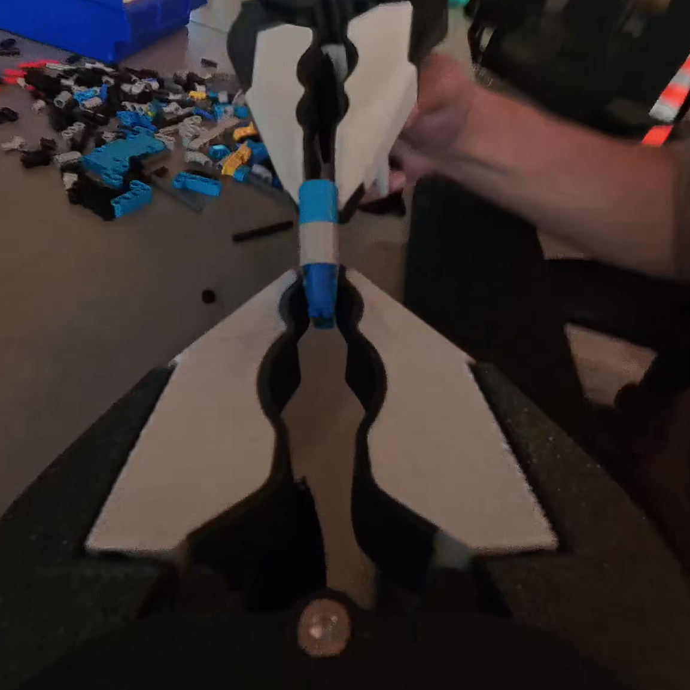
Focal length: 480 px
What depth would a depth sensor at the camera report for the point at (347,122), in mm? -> 153
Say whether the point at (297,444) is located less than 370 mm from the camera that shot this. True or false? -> True.
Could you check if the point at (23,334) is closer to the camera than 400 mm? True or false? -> True.
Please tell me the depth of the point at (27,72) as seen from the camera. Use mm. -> 372
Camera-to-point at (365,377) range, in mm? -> 105
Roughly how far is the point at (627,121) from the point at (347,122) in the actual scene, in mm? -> 970
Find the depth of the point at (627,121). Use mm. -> 892
